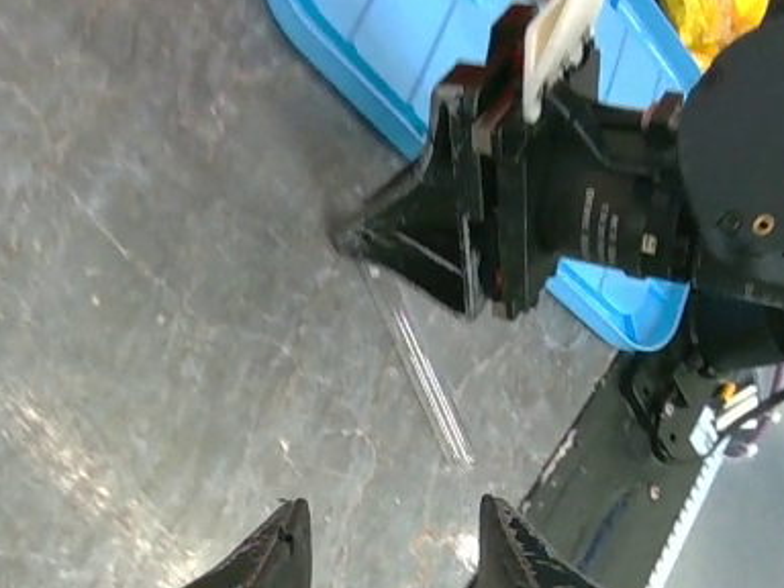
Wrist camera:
**Report the depth value at the blue lid.**
39.5 cm.

**What lateral offset separates the blue lid from the gripper's fingertips?**
Left: 0.4 cm.

